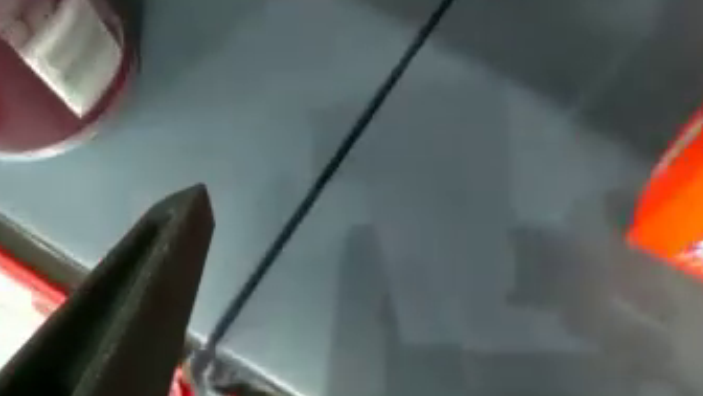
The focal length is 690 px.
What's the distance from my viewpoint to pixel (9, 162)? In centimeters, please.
23.8 centimeters

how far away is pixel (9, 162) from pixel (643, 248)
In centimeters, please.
21.0 centimeters

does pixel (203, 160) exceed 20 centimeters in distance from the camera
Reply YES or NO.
YES

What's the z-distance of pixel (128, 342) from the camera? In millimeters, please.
93 millimeters

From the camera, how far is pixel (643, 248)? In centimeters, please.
21.7 centimeters

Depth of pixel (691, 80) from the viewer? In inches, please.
9.3 inches

